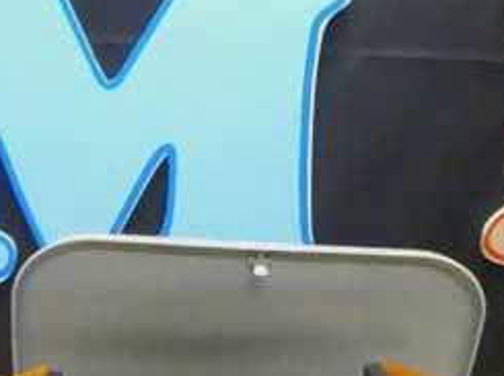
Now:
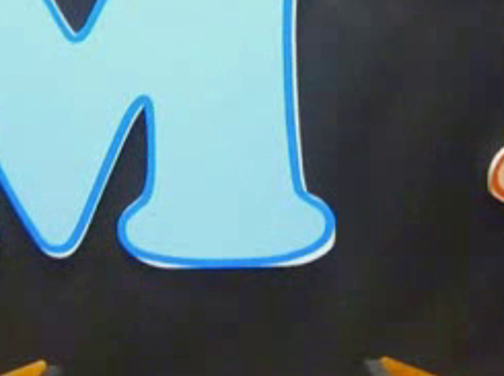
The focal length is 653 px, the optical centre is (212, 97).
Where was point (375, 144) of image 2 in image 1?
[380, 202]
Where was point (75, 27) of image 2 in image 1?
[108, 74]
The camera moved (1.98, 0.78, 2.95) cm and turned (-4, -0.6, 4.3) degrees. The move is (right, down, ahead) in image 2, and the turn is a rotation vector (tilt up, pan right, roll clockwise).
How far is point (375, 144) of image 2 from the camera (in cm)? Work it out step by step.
Same point in image 1: (380, 202)
Lens distortion: too large to triangulate
Estimated depth ≈ 43.8 cm
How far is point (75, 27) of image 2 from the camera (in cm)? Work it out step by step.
Same point in image 1: (108, 74)
Lens distortion: too large to triangulate
Estimated depth ≈ 41.8 cm
